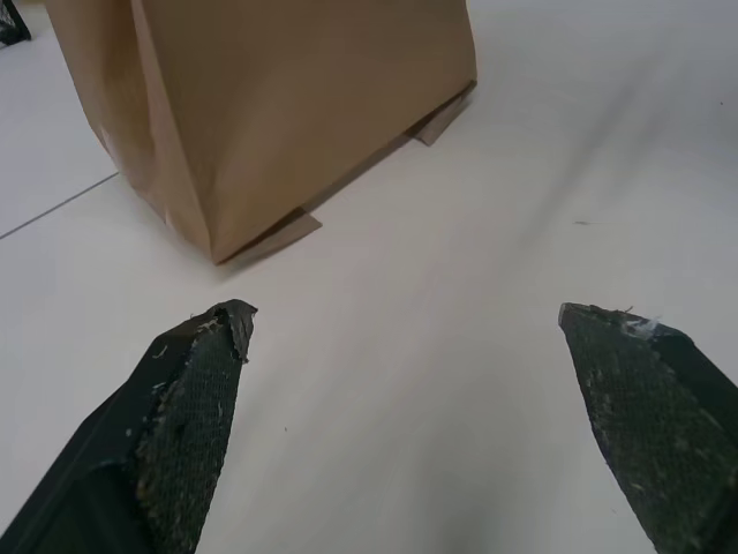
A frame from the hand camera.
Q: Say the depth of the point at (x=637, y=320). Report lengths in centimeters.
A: 8.4 centimeters
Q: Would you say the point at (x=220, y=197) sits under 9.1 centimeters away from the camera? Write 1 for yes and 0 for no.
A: 0
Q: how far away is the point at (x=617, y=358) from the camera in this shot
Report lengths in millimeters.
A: 81 millimeters
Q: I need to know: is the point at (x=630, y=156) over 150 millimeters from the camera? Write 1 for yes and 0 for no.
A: 1
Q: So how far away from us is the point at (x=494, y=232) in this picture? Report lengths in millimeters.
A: 231 millimeters
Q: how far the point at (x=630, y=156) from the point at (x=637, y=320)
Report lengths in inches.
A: 9.0 inches
